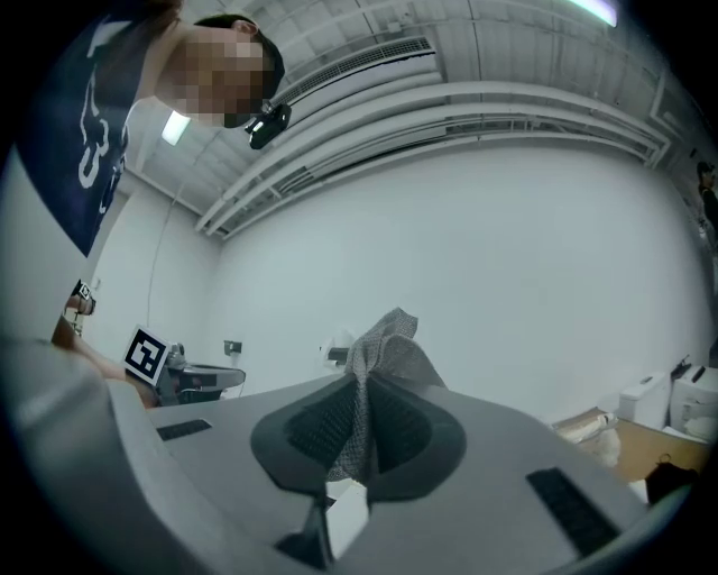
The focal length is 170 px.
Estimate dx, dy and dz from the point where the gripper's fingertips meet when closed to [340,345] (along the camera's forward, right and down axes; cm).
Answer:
(83.2, -11.4, 27.5)

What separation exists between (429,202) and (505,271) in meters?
0.67

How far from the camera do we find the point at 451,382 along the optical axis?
0.71 meters

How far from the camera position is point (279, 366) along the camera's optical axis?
115.1 centimetres

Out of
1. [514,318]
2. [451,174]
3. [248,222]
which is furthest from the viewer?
[248,222]

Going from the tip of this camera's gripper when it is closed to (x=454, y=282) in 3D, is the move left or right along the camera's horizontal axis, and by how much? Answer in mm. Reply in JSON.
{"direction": "right", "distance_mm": 511}

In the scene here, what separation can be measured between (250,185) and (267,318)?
1579 mm

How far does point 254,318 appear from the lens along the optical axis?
4.724 feet

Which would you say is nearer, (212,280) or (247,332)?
(247,332)

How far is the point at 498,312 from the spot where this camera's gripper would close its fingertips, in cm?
92.2

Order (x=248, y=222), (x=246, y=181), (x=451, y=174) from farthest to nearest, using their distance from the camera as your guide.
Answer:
(x=248, y=222)
(x=246, y=181)
(x=451, y=174)

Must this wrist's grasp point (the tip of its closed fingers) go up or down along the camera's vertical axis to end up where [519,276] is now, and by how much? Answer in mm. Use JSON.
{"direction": "up", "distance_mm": 112}

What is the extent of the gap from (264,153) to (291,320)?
6.164ft

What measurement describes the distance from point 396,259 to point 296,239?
993 millimetres

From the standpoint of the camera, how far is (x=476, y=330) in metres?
0.73

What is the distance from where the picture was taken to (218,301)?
1.90 m

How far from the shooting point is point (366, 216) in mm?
1252

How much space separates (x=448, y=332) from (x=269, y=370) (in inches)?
51.33

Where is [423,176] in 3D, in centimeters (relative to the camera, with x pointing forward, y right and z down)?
(116.7, 49.2, -88.3)

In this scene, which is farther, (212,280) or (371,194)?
(212,280)

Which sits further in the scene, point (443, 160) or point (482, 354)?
point (443, 160)

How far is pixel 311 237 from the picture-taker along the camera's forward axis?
1428mm

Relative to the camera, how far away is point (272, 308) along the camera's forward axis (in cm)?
137.2

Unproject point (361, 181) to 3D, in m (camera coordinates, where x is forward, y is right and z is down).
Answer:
(1.416, 0.002, -0.982)

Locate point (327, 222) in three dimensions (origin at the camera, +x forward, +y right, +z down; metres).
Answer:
(1.409, -0.301, -0.566)

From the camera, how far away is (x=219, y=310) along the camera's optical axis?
5.942ft

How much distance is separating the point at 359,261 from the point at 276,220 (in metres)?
1.34
